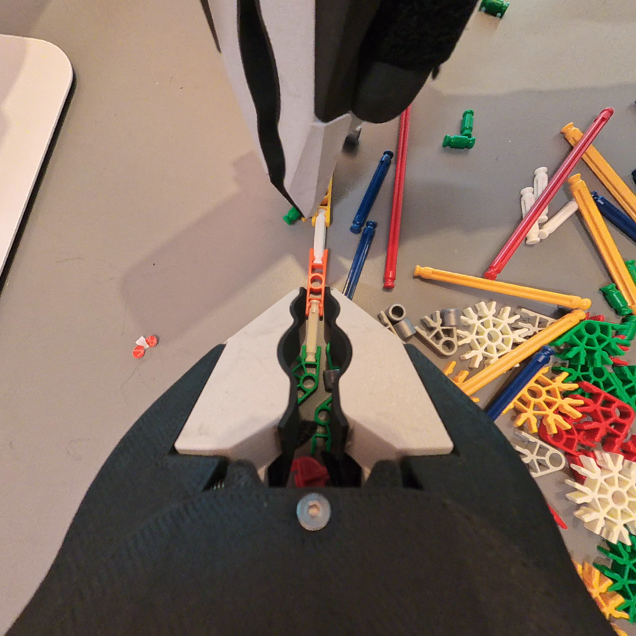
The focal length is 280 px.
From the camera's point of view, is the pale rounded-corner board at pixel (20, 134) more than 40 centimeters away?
no

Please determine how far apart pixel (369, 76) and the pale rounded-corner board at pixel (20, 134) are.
21.4 centimeters

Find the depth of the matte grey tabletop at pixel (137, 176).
16.6 centimeters

